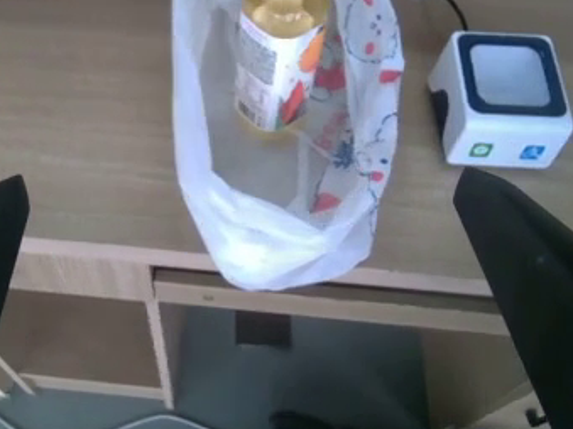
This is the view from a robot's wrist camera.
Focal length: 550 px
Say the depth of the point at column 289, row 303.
55.7 cm

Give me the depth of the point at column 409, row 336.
118.0 cm

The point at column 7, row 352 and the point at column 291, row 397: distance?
52.6 cm

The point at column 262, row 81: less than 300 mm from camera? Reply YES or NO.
NO

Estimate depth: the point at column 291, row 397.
107.1 cm

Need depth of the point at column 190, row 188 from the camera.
38.8 cm

